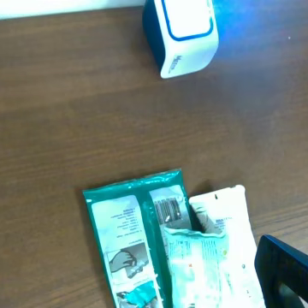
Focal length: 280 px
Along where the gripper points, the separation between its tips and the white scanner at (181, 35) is 35.3 centimetres.
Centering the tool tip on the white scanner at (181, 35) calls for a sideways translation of 8.6 centimetres to the right.
